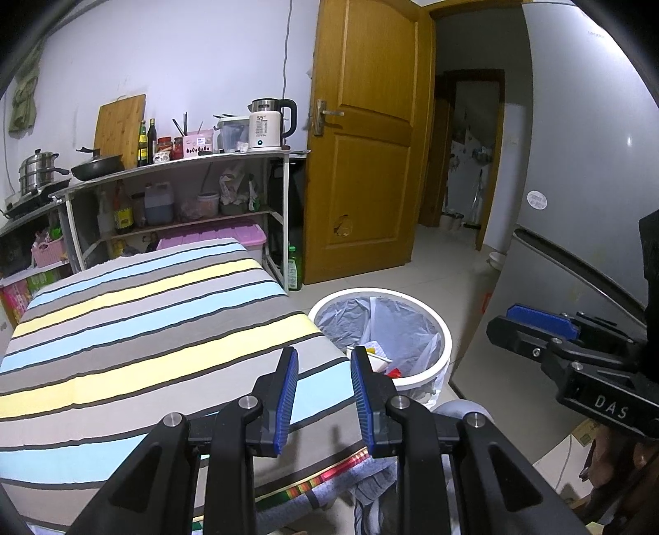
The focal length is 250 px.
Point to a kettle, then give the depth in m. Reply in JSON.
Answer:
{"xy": [268, 130], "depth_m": 0.844}

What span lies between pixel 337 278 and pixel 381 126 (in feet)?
3.001

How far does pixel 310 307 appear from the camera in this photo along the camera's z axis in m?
1.239

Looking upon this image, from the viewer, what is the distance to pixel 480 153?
2.733 m

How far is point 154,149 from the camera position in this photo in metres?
0.928

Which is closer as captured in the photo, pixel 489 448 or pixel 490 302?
pixel 489 448

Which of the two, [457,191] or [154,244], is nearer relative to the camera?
[154,244]

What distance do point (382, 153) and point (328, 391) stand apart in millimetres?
1326

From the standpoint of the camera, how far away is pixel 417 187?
1.467 metres

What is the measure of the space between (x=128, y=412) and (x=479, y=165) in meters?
4.121

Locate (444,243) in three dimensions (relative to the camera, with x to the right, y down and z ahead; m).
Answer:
(1.172, -0.442, 2.314)

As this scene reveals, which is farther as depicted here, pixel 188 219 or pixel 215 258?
pixel 188 219

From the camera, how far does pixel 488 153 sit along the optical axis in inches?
106.26

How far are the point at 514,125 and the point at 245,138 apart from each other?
2.314 meters

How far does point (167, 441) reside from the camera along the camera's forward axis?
53 mm

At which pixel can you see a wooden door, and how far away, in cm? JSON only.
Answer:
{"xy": [363, 165], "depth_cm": 120.6}

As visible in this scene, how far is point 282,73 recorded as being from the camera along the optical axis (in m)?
1.057

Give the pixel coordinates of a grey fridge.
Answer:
(585, 206)

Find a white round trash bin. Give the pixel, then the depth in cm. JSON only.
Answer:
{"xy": [441, 333], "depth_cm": 39.7}

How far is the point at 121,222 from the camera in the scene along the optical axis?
0.940 meters

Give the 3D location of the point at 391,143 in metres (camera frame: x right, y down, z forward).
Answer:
(0.358, -0.801, 1.216)
